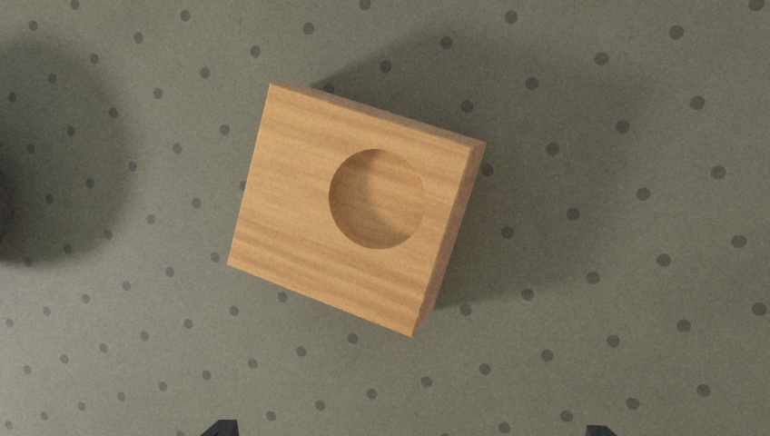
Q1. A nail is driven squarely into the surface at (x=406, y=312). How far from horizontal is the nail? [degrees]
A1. 90

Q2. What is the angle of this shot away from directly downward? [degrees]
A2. 19

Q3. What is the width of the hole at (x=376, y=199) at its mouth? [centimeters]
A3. 3

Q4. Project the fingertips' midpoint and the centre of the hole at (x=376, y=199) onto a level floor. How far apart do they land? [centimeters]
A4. 6

